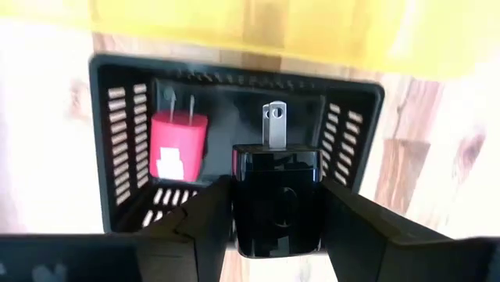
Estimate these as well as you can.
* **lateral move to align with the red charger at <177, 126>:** 5.6 centimetres left
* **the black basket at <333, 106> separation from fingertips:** 9.4 centimetres
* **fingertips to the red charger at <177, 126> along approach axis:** 5.4 centimetres
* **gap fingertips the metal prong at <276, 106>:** 3.6 centimetres
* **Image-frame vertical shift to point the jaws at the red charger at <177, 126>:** up
